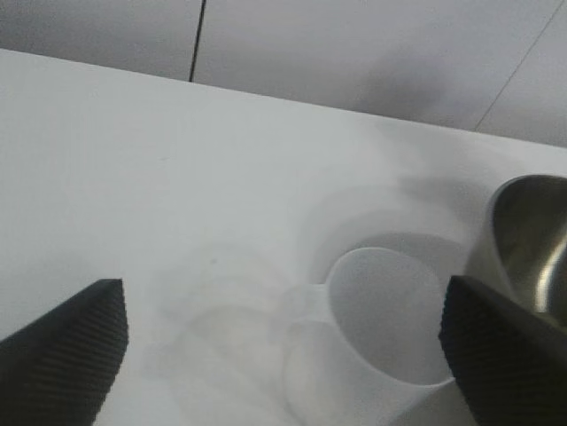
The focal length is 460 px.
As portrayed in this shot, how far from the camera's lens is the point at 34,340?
3.43 inches

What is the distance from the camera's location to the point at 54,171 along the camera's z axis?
1.057 ft

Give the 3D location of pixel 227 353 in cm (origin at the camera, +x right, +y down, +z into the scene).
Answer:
(-3.6, 8.8, 26.3)

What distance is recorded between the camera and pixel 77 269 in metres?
0.273

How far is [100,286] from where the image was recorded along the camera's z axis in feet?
0.365

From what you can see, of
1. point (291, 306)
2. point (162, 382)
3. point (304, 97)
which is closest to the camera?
point (162, 382)

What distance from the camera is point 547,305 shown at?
1.179 feet

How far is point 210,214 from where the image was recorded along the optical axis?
33.7cm

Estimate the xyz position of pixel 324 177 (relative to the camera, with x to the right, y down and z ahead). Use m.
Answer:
(0.032, -0.021, 0.412)

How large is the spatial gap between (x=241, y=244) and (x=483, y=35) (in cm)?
43.4

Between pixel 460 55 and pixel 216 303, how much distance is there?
1.534 feet

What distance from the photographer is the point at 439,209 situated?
43.0 cm

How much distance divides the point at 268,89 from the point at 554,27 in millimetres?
369

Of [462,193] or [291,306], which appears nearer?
[291,306]

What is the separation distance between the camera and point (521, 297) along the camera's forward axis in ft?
1.173

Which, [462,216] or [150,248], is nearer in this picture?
[150,248]

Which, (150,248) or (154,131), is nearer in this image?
(150,248)

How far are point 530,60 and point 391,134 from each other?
261mm

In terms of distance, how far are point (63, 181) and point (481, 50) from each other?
20.14 inches

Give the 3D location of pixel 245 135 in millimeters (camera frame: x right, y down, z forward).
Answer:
(-40, -60, 422)

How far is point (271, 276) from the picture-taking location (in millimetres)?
312

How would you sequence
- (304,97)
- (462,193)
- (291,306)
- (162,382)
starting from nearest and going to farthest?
(162,382), (291,306), (462,193), (304,97)

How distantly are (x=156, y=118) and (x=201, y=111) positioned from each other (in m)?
0.046
